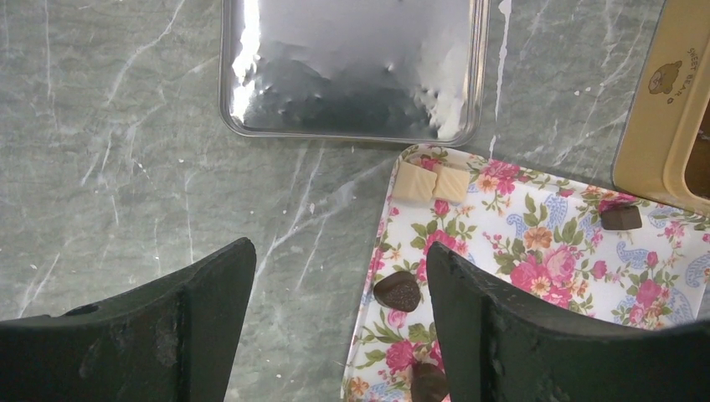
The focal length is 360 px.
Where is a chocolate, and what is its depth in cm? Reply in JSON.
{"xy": [398, 295], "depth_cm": 26.5}
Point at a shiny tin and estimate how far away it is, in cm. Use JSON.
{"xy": [346, 70], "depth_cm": 25.7}
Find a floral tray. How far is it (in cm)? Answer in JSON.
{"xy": [627, 276], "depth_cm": 31.1}
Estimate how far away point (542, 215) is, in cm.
29.3
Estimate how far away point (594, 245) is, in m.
0.303
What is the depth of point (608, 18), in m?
0.291
